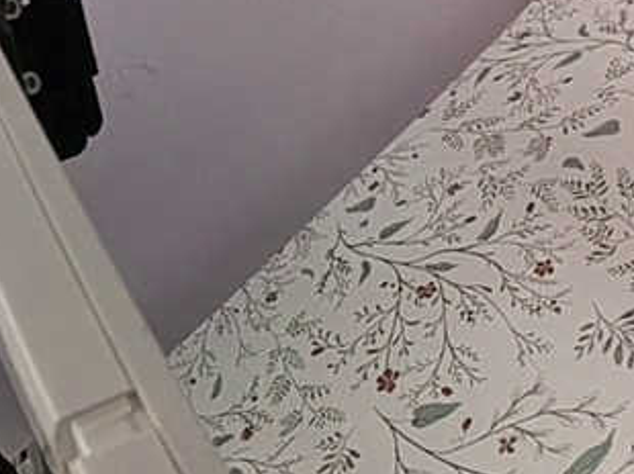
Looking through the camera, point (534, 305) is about 43 centimeters away.
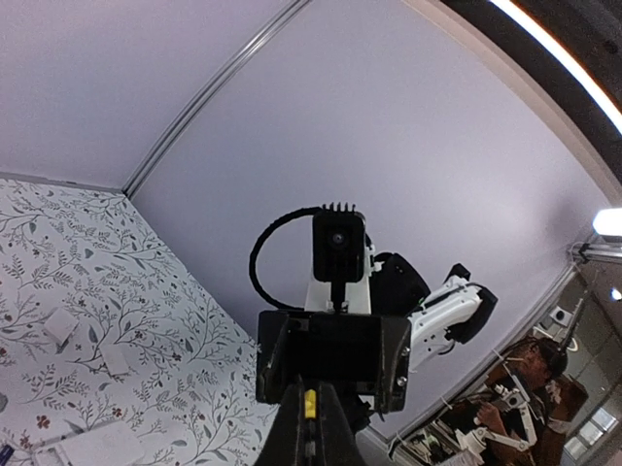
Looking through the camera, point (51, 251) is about 43 centimeters away.
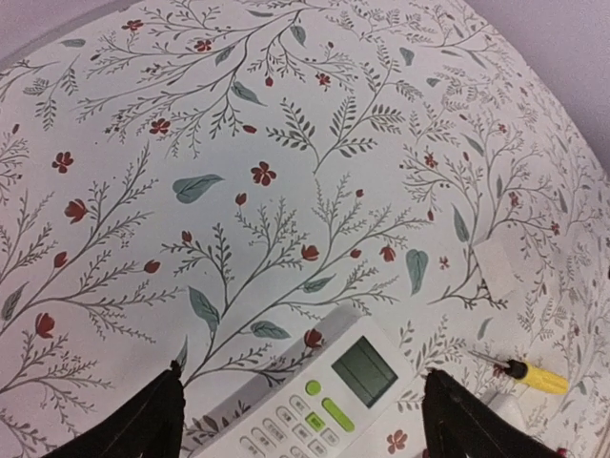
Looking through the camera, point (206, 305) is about 18 centimeters away.
